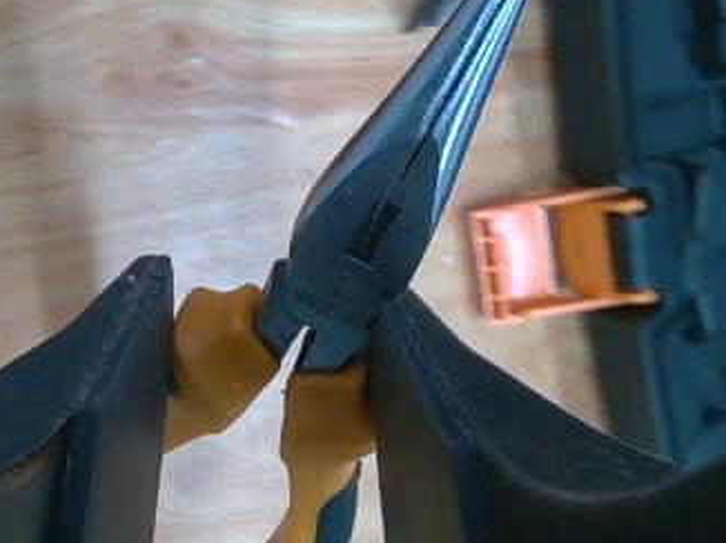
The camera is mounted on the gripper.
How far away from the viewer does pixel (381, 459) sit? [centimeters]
I'd say 12.6 cm.
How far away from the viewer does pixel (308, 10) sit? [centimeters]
I'd say 23.6 cm.
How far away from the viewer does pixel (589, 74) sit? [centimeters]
I'd say 25.6 cm.
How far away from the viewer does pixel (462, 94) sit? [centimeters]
I'd say 11.9 cm.
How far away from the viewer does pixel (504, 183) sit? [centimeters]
I'd say 27.6 cm.
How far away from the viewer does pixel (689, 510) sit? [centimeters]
I'd say 4.3 cm.
